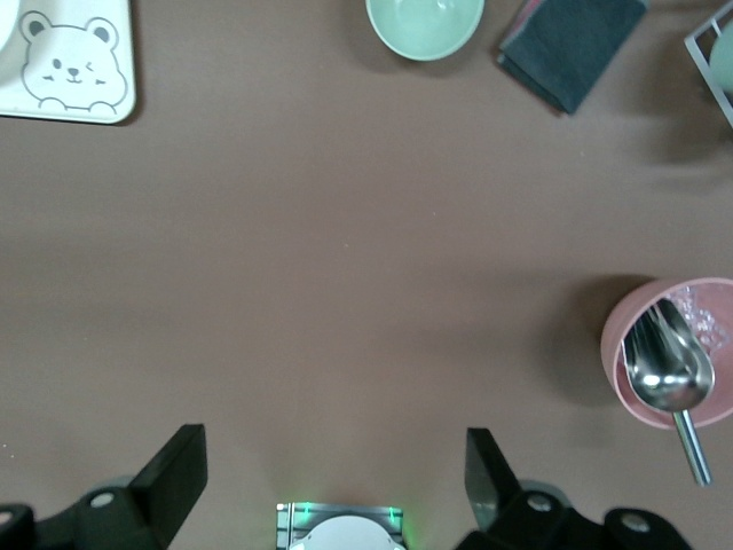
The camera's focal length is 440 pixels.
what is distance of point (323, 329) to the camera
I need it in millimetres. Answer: 600 millimetres
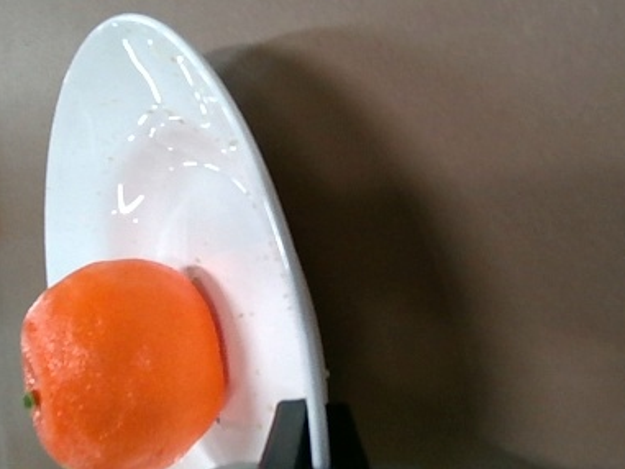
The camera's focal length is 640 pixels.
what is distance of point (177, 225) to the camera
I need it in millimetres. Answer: 239 millimetres
